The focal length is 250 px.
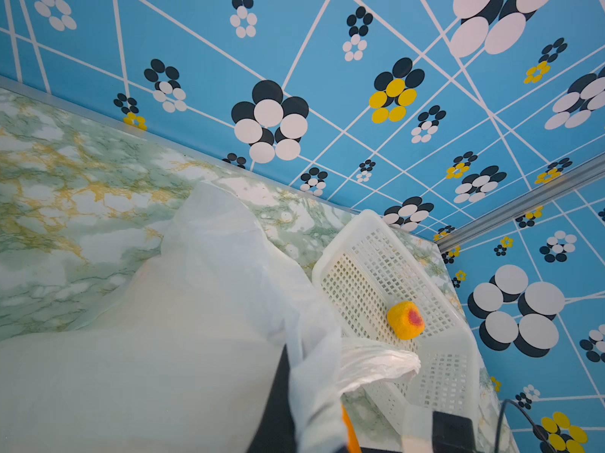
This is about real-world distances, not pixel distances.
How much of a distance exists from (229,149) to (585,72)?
67.9 centimetres

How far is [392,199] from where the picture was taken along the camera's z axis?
0.714m

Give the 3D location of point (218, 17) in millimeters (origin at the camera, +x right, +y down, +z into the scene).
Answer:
(-120, -277, 338)

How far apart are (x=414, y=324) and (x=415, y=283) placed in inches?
3.08

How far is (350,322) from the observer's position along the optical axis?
0.512 meters

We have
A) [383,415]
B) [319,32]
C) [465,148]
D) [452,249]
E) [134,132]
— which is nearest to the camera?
[319,32]

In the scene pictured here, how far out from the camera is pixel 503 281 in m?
0.766

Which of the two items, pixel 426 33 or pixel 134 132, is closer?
pixel 426 33

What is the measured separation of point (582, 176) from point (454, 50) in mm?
538

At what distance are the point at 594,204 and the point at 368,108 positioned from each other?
24.98 inches

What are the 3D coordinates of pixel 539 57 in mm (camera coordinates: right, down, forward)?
(405, -271, 428)

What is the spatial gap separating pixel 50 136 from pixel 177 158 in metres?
0.173

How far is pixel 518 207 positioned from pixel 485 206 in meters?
0.080

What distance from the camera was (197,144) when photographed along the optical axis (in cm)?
50.5

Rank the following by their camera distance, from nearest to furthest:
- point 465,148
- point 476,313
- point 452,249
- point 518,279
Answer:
point 465,148 → point 518,279 → point 476,313 → point 452,249

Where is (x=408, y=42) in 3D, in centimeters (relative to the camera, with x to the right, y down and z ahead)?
(16.7, -27.3, 39.0)

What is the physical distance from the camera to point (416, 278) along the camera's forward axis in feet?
1.817

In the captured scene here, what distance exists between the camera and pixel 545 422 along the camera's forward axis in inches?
25.54

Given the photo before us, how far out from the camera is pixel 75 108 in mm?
392

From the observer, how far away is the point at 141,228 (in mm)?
371

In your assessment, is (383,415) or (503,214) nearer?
(383,415)

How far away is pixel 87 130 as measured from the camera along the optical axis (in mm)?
386

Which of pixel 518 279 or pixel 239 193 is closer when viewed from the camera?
pixel 239 193
